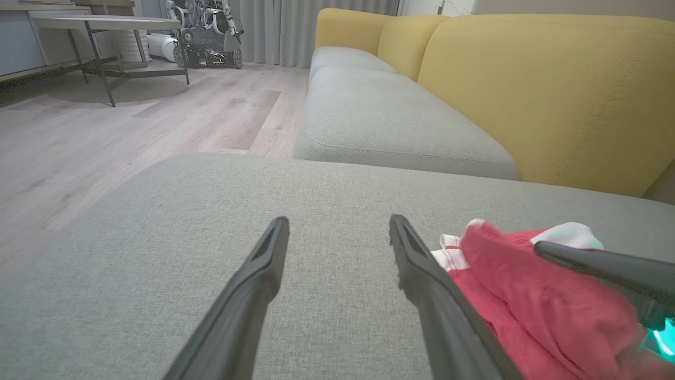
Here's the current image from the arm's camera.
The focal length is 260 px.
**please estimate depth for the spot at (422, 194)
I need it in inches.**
14.1 inches.

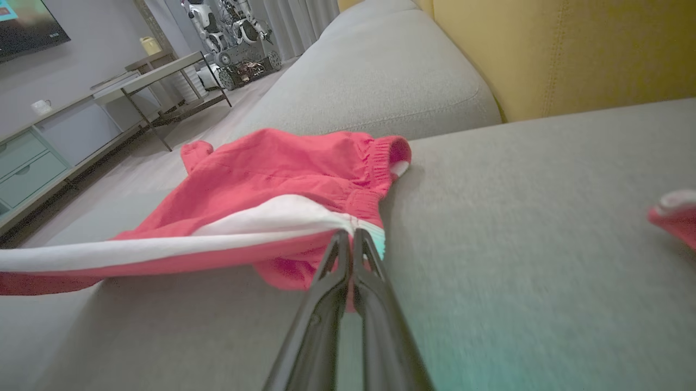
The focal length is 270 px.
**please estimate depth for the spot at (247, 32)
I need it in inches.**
110.1 inches.

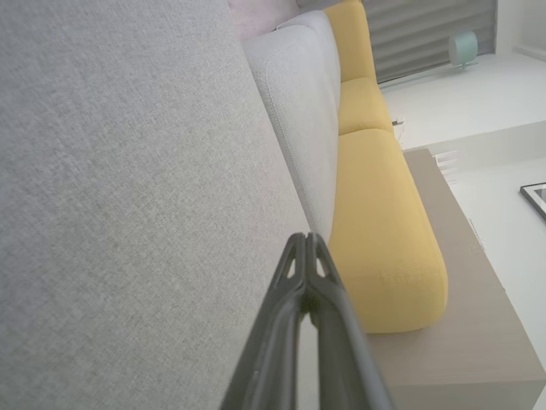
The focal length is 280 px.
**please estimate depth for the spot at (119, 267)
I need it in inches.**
6.1 inches.

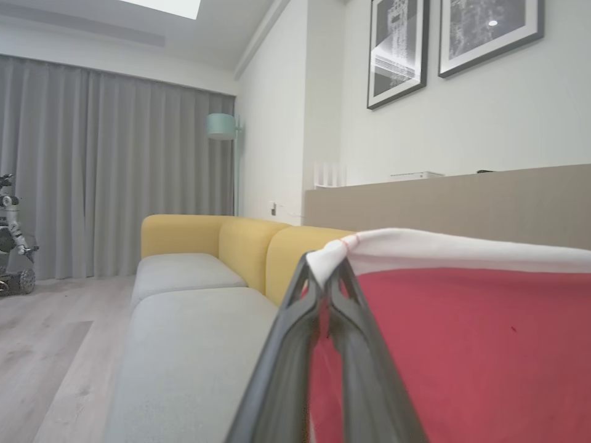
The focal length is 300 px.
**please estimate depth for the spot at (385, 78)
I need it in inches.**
62.4 inches.

